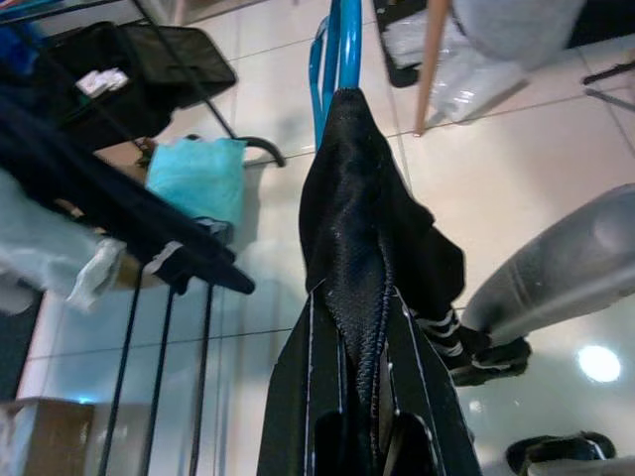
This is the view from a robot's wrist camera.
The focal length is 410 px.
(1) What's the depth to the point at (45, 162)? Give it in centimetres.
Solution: 49.4 cm
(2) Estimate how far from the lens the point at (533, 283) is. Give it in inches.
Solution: 16.4 in
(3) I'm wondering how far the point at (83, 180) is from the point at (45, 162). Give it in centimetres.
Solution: 4.6 cm
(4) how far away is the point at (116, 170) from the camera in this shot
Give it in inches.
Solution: 20.9 in
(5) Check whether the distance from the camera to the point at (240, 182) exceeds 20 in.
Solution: yes
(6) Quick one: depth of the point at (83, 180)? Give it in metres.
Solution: 0.513 m
